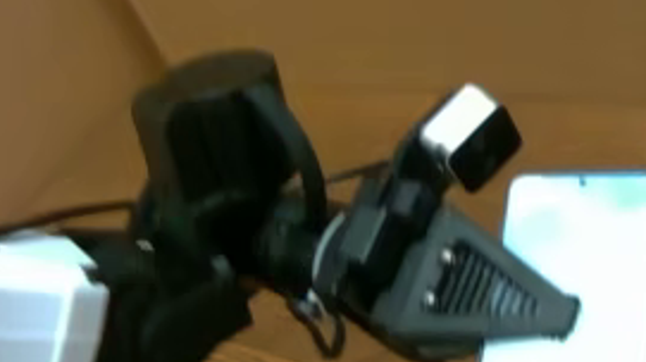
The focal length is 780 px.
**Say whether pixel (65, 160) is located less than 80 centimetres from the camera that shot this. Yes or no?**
No.

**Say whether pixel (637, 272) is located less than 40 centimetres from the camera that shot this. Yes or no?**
Yes.

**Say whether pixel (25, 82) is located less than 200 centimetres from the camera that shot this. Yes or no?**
Yes.

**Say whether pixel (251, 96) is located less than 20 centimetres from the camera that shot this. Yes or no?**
No.

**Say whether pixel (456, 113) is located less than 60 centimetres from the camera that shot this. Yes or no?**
Yes.

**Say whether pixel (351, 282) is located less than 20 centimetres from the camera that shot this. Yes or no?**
No.

